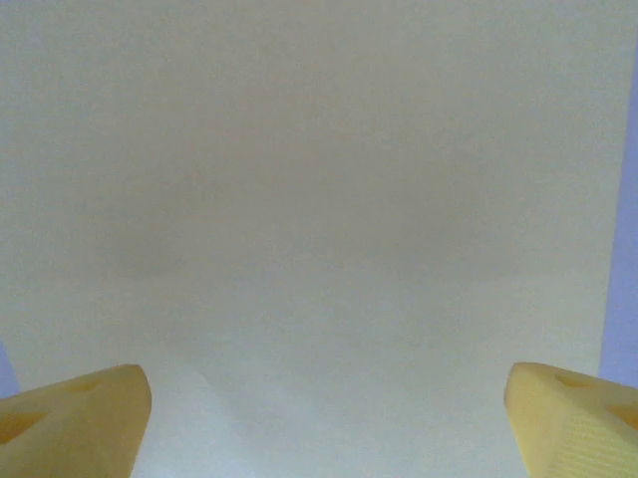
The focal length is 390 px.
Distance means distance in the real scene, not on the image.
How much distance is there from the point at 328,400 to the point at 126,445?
0.07 meters

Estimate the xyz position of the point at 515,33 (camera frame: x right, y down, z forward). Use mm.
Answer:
(51, -53, 101)

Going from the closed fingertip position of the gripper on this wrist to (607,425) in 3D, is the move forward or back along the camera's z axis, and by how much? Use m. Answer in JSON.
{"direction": "back", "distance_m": 0.031}

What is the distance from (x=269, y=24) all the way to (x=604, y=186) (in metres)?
0.10

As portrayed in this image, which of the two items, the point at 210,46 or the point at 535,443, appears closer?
the point at 535,443

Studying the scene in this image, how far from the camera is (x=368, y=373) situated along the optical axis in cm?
13.1

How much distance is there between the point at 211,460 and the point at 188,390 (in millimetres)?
31

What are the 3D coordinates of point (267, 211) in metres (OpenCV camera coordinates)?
(-0.015, -0.008, 0.116)

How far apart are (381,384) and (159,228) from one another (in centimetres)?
8.8

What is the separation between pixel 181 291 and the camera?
0.408 feet

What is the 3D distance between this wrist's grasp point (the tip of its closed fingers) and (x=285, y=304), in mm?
36

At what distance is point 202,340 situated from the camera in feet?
0.42

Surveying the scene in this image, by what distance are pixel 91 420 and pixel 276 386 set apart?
2.74 inches

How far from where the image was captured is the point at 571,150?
0.11 metres

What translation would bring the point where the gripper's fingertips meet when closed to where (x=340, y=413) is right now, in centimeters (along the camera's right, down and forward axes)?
(0.6, 2.6, 4.3)

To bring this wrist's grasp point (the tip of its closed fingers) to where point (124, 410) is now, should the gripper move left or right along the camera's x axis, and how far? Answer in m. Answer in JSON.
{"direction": "left", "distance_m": 0.044}

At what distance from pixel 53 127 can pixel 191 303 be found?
0.07m

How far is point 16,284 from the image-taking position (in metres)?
0.12

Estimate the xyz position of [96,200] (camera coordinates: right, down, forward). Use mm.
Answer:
(-67, -11, 116)

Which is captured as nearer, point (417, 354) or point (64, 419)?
point (64, 419)

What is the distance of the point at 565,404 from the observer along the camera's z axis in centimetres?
7.1

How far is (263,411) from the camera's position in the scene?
0.449ft

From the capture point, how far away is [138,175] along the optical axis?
0.374 ft

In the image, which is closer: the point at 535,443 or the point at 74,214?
the point at 535,443

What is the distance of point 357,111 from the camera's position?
10.7 cm
